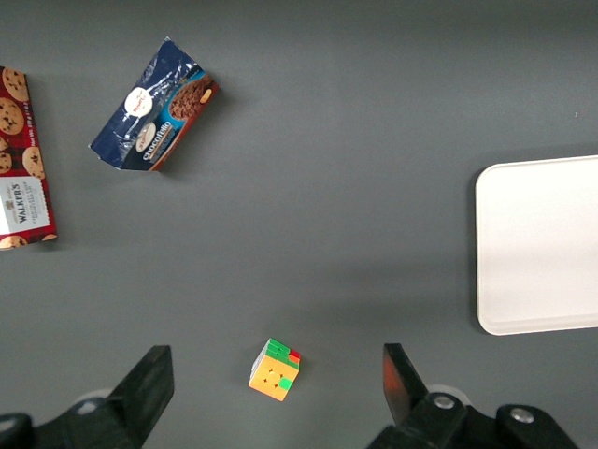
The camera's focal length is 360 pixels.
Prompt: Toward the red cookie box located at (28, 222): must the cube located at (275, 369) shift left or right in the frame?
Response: left

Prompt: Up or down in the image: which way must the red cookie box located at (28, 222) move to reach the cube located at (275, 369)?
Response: down

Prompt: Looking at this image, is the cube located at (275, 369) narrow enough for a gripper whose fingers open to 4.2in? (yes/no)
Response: yes

